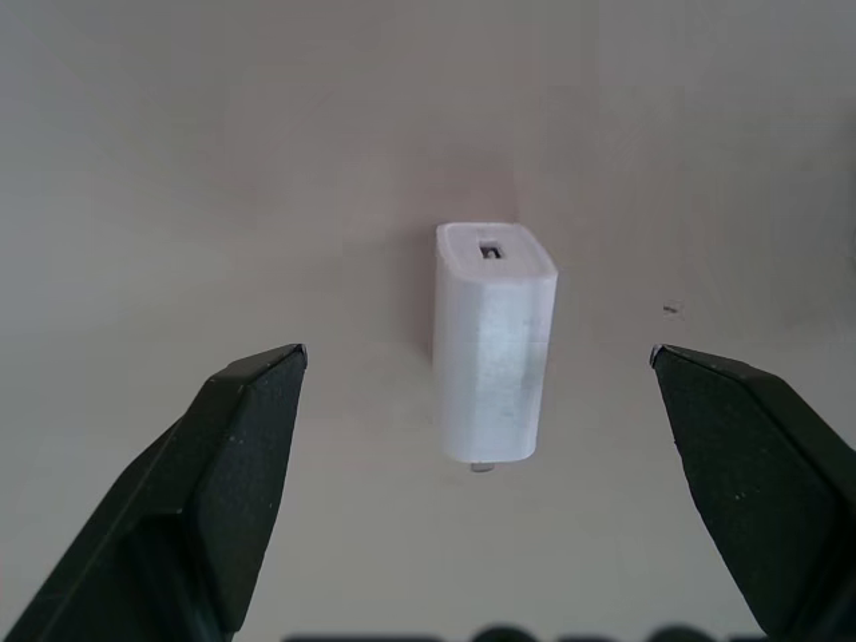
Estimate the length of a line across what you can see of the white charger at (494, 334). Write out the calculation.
Actual size ≈ 6.1 cm
Opposite edges: (491, 469), (497, 223)
Apparent size = sqrt((497 - 491)^2 + (469 - 223)^2) = 246 px
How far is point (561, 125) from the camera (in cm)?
12.9
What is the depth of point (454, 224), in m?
0.139
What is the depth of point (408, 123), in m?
0.128
